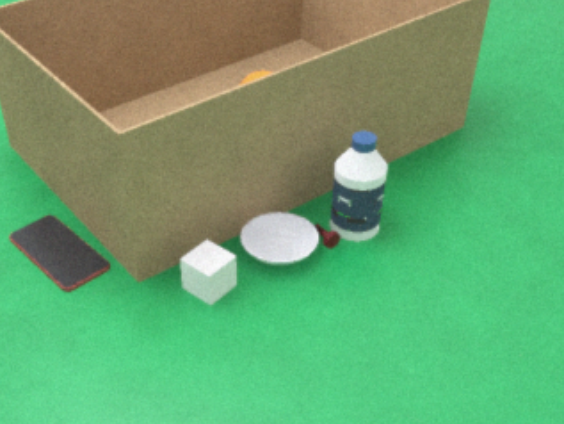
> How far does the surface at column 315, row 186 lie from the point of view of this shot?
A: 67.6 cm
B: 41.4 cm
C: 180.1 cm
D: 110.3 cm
D
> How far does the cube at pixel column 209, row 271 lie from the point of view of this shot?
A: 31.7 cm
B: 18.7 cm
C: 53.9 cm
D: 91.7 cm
D
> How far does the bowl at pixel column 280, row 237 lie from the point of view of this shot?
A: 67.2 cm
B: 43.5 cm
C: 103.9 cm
C
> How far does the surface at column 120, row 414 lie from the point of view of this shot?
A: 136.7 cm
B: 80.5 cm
B
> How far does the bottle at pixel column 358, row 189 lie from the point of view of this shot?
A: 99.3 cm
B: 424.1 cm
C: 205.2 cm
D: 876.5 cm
A
